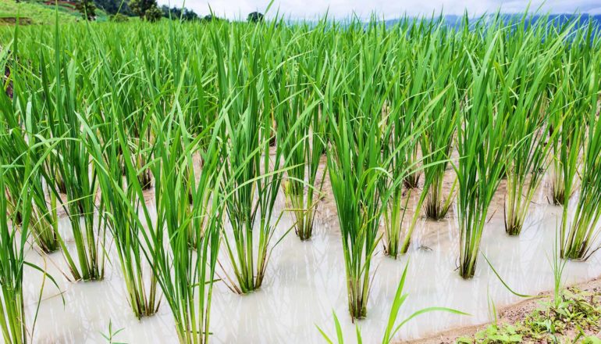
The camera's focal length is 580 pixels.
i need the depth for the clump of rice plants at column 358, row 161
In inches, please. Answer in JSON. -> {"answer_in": 49.3}
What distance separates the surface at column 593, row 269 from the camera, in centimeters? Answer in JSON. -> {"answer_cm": 151.0}
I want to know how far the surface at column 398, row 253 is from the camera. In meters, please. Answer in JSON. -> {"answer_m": 1.543}
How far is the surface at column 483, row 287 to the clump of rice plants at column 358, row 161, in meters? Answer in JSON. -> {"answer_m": 0.476}
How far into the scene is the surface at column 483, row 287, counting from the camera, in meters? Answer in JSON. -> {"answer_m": 1.426}
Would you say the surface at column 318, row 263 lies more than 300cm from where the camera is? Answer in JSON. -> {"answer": false}
